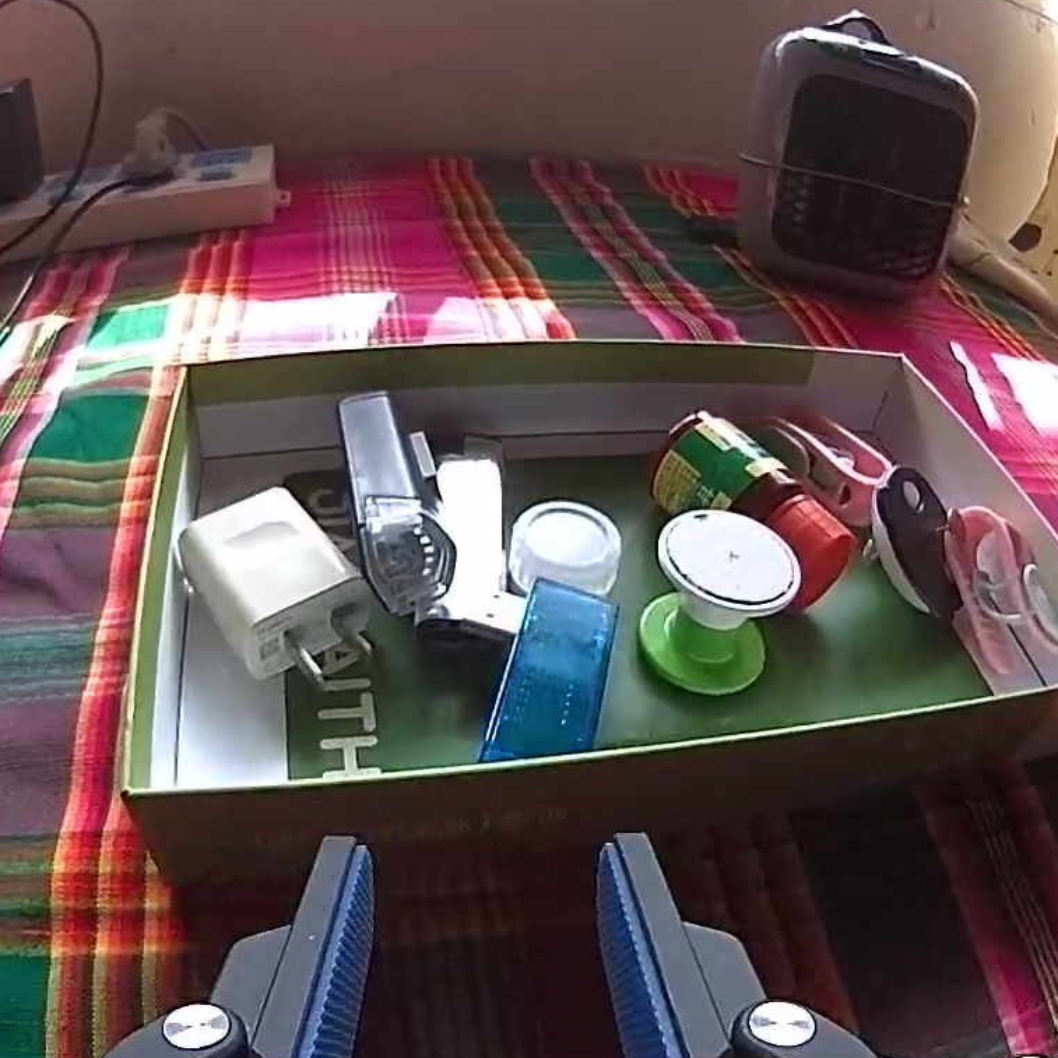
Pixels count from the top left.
- If a grayscale depth render shows close things white and distant things black, which would be blacker, the power strip or the white charger?
- The power strip.
- If the two objects were slid sideways until they lined up along the camera's line of sight, which would be blocked from view, the white charger or the power strip?
- The power strip.
